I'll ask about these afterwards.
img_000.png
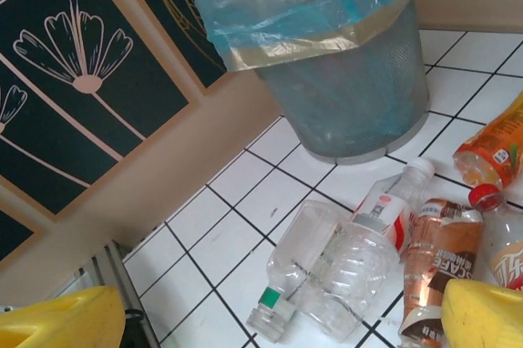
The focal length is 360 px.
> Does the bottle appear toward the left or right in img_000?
right
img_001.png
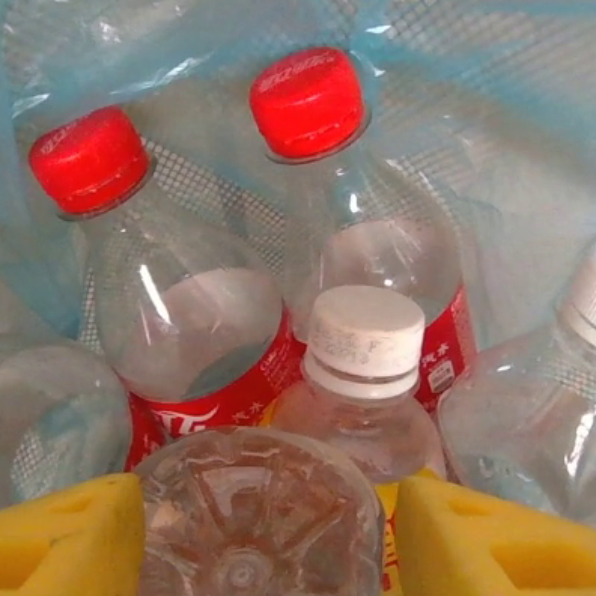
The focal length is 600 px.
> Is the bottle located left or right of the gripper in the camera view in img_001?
left
